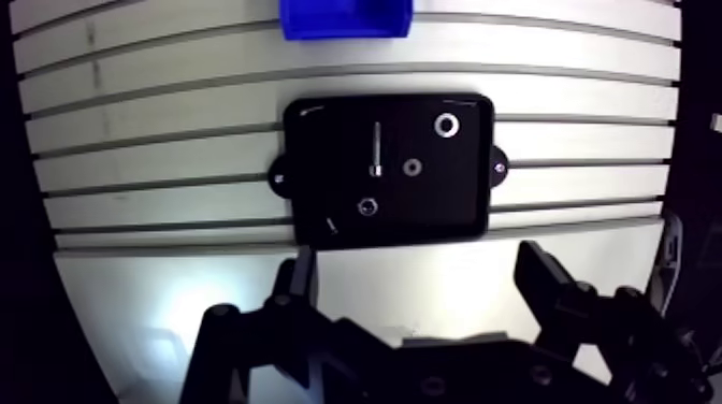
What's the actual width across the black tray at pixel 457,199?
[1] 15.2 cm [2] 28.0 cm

[1] 15.2 cm

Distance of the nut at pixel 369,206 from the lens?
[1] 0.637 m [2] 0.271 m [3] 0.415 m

[3] 0.415 m

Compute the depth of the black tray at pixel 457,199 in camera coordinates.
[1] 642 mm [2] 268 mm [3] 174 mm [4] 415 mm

[4] 415 mm

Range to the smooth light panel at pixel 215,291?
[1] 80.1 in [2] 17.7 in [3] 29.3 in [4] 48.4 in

[2] 17.7 in

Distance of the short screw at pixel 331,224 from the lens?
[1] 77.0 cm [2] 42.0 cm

[2] 42.0 cm

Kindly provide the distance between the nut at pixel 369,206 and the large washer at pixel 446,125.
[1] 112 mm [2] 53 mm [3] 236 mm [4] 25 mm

[1] 112 mm

